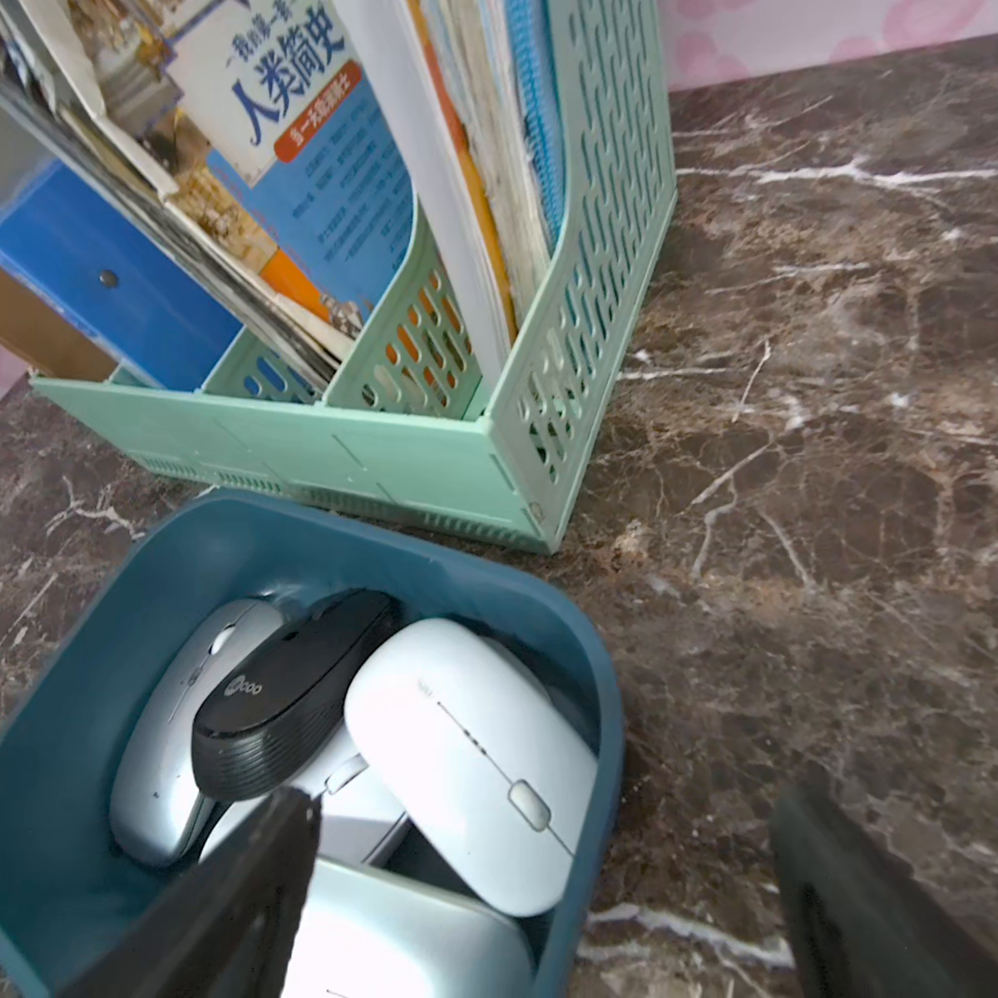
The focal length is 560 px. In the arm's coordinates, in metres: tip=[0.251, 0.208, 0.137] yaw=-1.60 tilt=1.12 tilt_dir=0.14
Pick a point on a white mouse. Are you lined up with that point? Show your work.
White mouse: at (471, 746)
Going straight down, the gripper lands at: (653, 882)
Error right in the image ≈ -0.052 m
Error up in the image ≈ 0.034 m
Image right, in the arm's axes = (cos(yaw), sin(yaw)) = (cos(-1.60), sin(-1.60)) = (-0.029, -1.000)
Image up, in the arm's axes = (-sin(yaw), cos(yaw)) = (1.000, -0.029)
Move = error right * image right + error up * image up = -0.052 * (-0.029, -1.000) + 0.034 * (1.000, -0.029) = (0.036, 0.051) m
New position = tip + move = (0.251, 0.208) + (0.036, 0.051) = (0.287, 0.259) m
Distance to move = sqrt(0.036^2 + 0.051^2) = 0.062 m
Lined up (within 0.02 m)? 0.062 >= 0.02, so no
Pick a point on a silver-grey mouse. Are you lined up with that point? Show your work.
Silver-grey mouse: at (160, 808)
Going straight down, the gripper lands at: (653, 882)
Error right in the image ≈ -0.203 m
Error up in the image ≈ 0.025 m
Image right, in the arm's axes = (cos(yaw), sin(yaw)) = (cos(-1.60), sin(-1.60)) = (-0.029, -1.000)
Image up, in the arm's axes = (-sin(yaw), cos(yaw)) = (1.000, -0.029)
Move = error right * image right + error up * image up = -0.203 * (-0.029, -1.000) + 0.025 * (1.000, -0.029) = (0.031, 0.202) m
New position = tip + move = (0.251, 0.208) + (0.031, 0.202) = (0.282, 0.410) m
Distance to move = sqrt(0.031^2 + 0.202^2) = 0.204 m
Lined up (within 0.02 m)? 0.204 >= 0.02, so no
